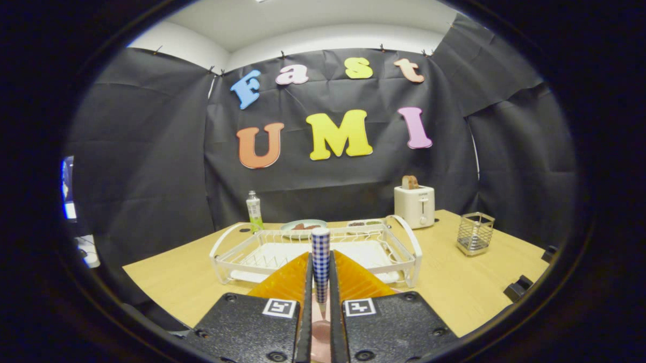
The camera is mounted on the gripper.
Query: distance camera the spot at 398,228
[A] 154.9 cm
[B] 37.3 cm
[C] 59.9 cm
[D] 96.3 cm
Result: C
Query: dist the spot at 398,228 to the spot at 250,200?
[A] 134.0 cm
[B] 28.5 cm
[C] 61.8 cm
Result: C
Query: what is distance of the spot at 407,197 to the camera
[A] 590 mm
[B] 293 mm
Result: A
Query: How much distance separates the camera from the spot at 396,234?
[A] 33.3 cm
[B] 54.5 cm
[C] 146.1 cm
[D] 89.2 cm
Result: B
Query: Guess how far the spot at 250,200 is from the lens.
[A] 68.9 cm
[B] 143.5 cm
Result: A
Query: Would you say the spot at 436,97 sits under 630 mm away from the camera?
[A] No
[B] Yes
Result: A
